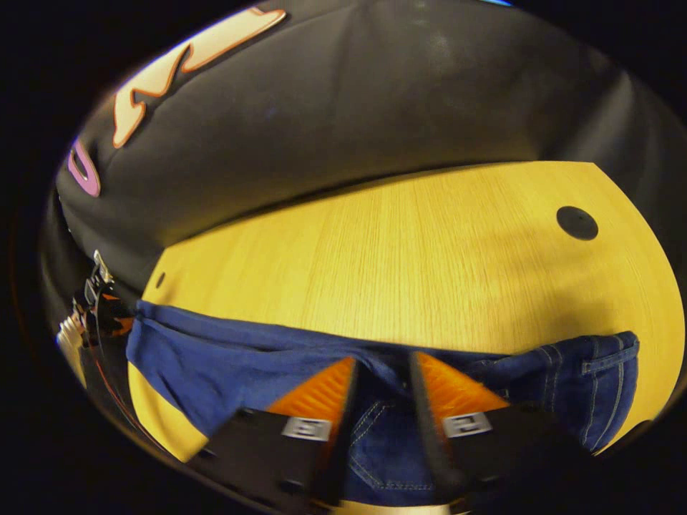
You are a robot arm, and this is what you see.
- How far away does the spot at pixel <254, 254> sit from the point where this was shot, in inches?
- ~12.7 inches
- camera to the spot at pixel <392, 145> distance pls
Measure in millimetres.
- ~245 millimetres
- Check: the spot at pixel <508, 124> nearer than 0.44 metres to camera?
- Yes
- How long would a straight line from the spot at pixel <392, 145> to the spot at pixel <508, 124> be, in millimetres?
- ~156 millimetres
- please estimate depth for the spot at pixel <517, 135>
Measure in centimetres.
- ~19.1 centimetres
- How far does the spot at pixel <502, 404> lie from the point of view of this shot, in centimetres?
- ~6.0 centimetres
